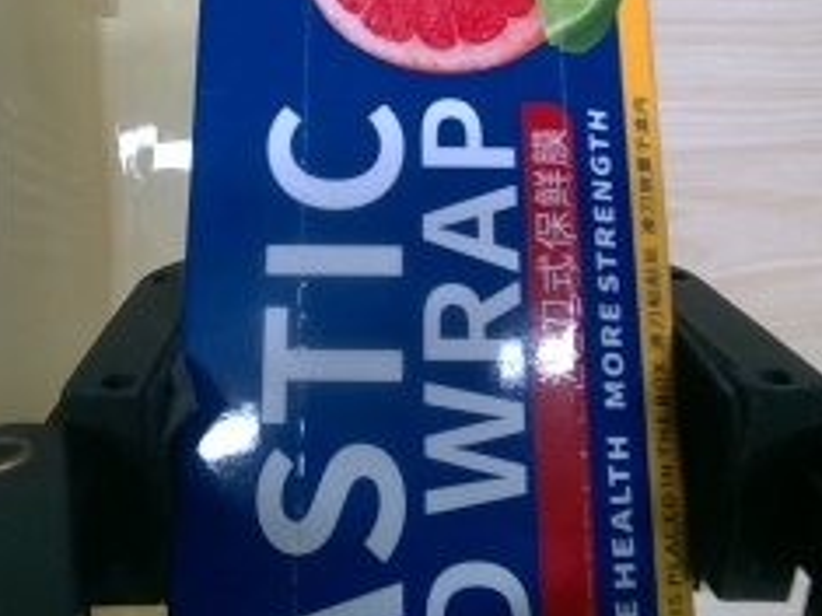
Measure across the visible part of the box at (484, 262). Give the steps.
True size: about 5.3 cm
Endpoints: (190, 262), (666, 262)
Size in the image = 666 - 190 = 476 px
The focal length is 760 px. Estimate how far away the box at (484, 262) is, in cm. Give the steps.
Depth = focal length * true size / size in the image = 760 * 5.3 / 476 = 8.5 cm
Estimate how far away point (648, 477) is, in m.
0.080
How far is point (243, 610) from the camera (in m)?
0.076
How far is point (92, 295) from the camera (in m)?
0.314
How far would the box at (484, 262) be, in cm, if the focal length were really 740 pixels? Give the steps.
Depth = focal length * true size / size in the image = 740 * 5.3 / 476 = 8.2 cm
